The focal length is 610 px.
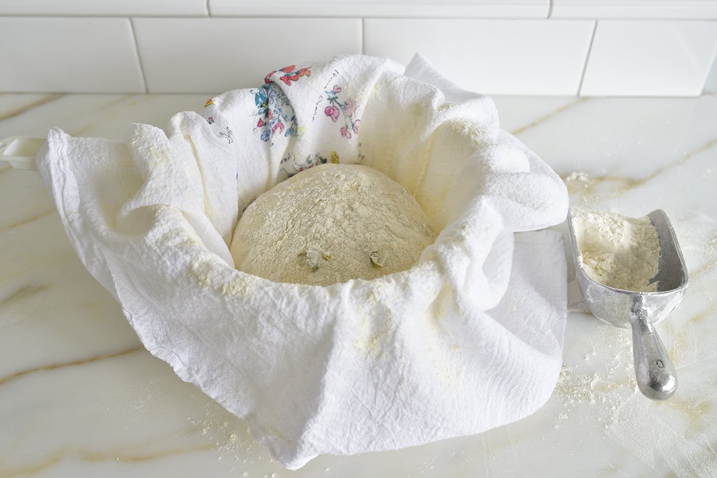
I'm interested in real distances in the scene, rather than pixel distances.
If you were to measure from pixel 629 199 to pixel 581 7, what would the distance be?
262 mm

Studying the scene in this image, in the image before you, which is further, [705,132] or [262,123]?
[705,132]

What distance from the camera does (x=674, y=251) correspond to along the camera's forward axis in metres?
0.58

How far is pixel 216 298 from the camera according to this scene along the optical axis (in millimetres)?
433

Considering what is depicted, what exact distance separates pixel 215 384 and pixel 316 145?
0.30 m

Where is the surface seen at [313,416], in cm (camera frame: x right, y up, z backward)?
(-3, -13, -43)

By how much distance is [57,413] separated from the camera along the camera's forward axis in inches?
20.6

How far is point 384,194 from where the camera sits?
612mm

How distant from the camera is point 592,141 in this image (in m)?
0.81

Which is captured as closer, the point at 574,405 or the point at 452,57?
the point at 574,405

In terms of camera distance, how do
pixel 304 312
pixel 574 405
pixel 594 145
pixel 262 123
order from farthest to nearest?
pixel 594 145 → pixel 262 123 → pixel 574 405 → pixel 304 312

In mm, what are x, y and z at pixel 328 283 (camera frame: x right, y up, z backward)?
(-25, -38, -525)

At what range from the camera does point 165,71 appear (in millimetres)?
847

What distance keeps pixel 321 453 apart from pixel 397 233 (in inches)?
8.1

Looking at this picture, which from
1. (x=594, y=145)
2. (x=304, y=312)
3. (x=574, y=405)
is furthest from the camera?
(x=594, y=145)

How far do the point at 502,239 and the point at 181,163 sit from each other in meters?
0.29

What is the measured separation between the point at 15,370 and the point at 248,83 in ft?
1.58

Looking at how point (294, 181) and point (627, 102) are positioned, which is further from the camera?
point (627, 102)

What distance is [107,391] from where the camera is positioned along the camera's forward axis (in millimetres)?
536

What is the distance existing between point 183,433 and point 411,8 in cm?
58

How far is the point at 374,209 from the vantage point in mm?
587

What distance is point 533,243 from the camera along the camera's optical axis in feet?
2.07

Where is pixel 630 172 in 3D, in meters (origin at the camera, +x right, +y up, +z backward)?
(0.34, 0.08, -0.76)
